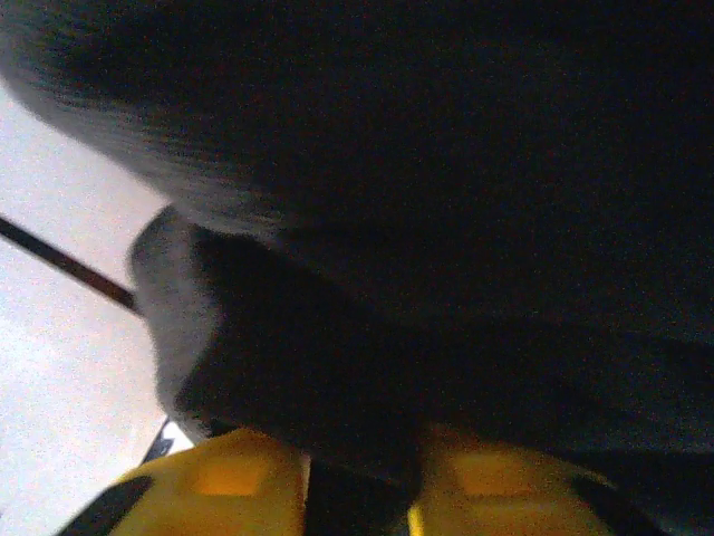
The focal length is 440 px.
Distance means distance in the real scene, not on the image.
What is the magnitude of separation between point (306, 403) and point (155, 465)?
2.7cm

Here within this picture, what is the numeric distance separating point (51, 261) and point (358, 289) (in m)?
0.064

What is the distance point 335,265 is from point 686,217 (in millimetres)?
64

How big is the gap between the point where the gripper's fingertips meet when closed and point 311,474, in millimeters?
14

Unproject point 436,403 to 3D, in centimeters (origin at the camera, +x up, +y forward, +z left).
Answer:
(-2.6, 8.8, -1.6)

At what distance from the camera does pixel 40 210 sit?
0.294 feet

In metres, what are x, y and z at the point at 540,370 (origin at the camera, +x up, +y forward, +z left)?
(-0.020, 0.090, -0.038)

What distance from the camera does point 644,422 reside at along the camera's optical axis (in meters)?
0.092

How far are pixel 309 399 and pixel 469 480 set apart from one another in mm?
32

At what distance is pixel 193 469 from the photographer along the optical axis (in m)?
0.068

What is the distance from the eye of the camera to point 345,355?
86 mm

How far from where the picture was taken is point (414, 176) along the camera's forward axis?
0.075m

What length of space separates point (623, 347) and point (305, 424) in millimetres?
66

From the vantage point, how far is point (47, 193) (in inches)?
3.51

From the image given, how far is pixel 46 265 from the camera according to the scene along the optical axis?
0.299ft

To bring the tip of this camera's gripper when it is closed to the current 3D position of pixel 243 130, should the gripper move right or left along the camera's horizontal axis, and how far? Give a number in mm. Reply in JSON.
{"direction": "left", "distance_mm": 20}

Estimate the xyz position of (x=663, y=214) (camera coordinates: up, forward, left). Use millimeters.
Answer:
(10, 79, -56)

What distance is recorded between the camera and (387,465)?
0.275 feet

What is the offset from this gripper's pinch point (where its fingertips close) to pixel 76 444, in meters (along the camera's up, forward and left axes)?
(-0.004, 0.002, 0.062)

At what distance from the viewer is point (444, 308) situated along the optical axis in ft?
0.269
